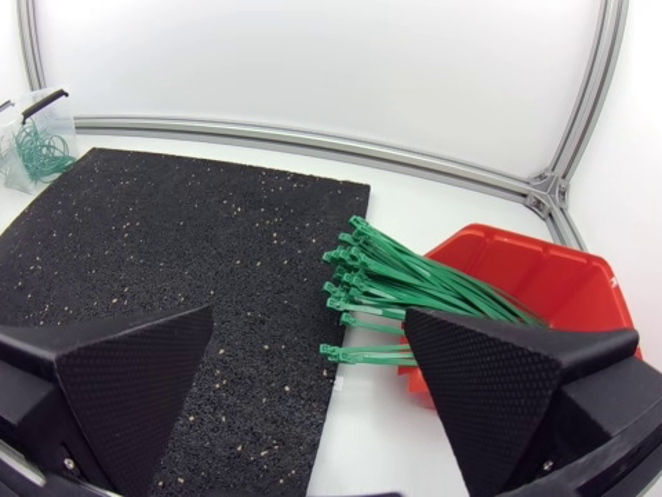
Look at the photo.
When you look at this photo, can you tell me which of the two, the spot at pixel (271, 354) or the spot at pixel (370, 147), is positioned farther away from the camera that took it?
The spot at pixel (370, 147)
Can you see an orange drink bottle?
Nope
So which is further, the red box at (531, 276) or the spot at pixel (247, 423)? If it isn't there, say 'None'.
The red box at (531, 276)
